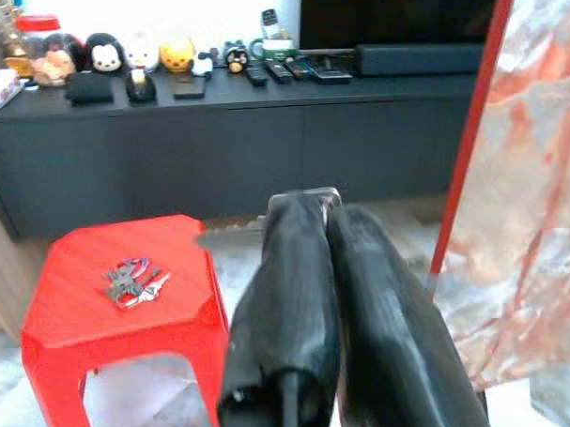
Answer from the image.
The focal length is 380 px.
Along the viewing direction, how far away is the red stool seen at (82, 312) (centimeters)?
55.8 centimeters
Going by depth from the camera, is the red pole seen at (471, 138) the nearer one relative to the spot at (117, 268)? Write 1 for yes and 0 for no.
1
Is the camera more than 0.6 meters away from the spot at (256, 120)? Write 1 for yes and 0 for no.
1
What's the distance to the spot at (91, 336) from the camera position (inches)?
20.7 inches
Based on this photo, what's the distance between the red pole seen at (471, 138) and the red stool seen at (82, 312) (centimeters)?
56.2 centimeters
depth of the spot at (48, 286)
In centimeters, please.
59.5 centimeters
